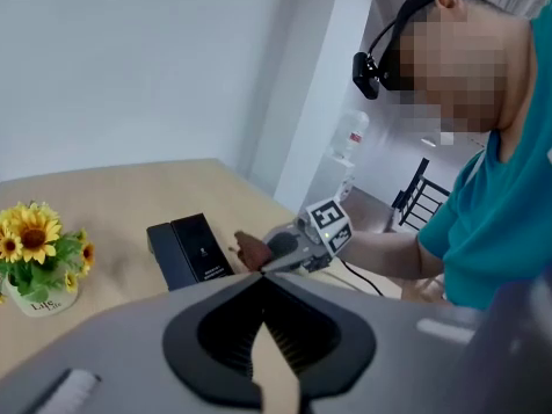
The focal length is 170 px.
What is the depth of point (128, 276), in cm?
27.0
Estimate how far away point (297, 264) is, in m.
0.302
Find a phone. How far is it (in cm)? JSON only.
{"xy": [189, 248], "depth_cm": 29.5}
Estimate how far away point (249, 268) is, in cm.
29.6
